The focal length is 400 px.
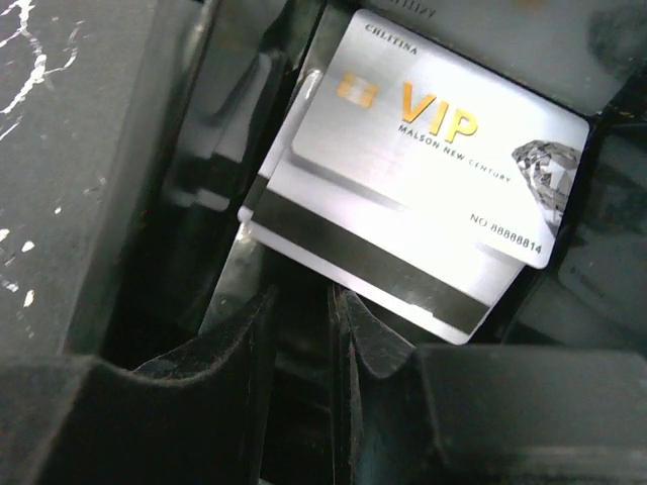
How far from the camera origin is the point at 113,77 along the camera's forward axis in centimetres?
14.2

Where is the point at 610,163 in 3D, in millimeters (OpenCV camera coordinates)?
(87, -25, 119)

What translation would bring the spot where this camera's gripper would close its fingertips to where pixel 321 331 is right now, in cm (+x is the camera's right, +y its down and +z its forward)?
(0.7, 1.7, 0.8)

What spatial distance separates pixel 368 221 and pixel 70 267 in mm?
127

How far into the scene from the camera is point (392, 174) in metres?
0.122

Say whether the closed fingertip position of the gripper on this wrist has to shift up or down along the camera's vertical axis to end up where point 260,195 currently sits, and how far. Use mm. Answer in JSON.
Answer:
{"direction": "up", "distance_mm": 33}

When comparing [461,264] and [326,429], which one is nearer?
[461,264]

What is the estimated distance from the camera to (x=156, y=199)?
75 mm

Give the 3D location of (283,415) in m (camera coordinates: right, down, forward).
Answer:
(-0.016, 0.067, 0.156)

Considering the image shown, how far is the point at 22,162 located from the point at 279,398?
0.451ft

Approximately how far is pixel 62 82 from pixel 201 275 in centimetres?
8.9

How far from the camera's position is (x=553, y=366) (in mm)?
34

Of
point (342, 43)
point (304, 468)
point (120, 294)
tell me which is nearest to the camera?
point (120, 294)

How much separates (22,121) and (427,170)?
0.494 ft

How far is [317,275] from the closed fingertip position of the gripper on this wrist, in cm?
0.8

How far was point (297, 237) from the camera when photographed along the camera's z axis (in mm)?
131

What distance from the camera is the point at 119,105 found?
145 mm

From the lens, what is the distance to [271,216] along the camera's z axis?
130 mm

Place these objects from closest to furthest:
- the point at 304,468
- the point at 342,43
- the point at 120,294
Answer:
the point at 120,294 → the point at 342,43 → the point at 304,468

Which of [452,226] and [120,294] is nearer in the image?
[120,294]

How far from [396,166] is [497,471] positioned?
10.2 cm

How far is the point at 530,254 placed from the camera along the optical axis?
0.122 m

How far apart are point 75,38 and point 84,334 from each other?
117mm

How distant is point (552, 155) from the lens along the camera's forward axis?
0.413 feet

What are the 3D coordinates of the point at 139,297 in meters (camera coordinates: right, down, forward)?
(-0.042, 0.012, 0.090)

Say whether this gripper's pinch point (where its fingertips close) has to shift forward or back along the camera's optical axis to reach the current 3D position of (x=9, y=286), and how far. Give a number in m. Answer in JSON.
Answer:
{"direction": "forward", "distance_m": 0.020}
